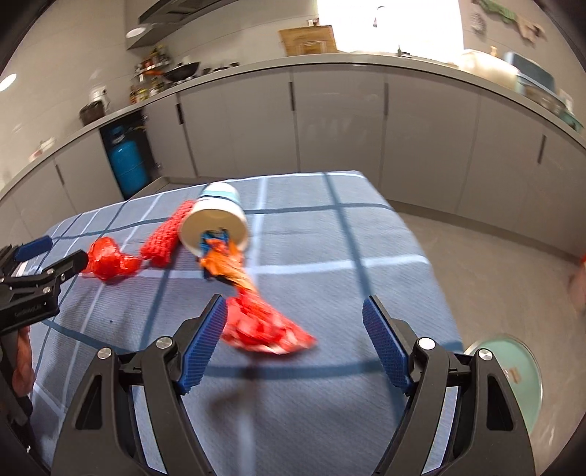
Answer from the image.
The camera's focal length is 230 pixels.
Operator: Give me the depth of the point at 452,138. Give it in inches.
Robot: Approx. 28 inches.
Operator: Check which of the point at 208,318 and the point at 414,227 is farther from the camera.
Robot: The point at 414,227.
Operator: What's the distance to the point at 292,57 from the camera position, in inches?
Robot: Approx. 30 inches.
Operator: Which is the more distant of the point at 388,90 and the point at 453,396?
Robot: The point at 388,90.
